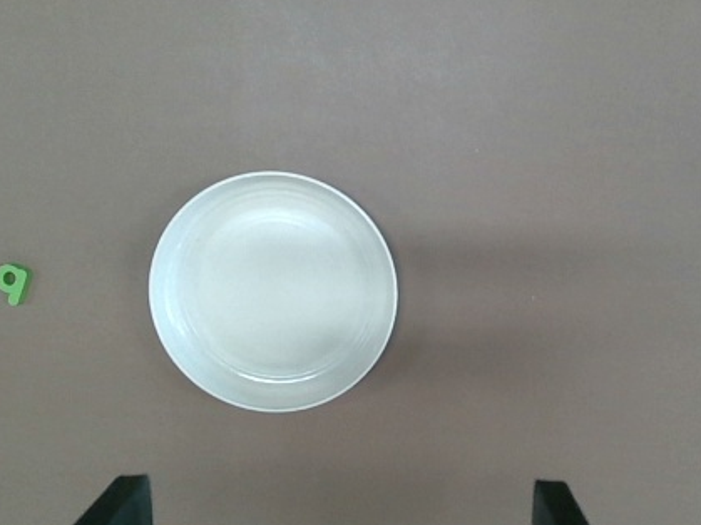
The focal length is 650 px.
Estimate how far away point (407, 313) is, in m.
0.549
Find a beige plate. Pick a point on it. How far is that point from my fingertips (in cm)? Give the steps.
Where the fingertips would meet: pixel (348, 494), depth: about 16.4 cm
Beige plate: pixel (273, 290), depth: about 54.0 cm
Ahead = object depth - fingertip depth = 54.0 - 16.4 = 37.6 cm
Right of the fingertips: about -8.7 cm
Down from the fingertips: about -3.3 cm
Straight-line distance = sqrt(ahead^2 + right^2 + down^2) = sqrt(37.6^2 + (-8.7)^2 + (-3.3)^2) = 38.7 cm
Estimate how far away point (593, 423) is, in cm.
56.8
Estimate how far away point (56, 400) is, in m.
0.559
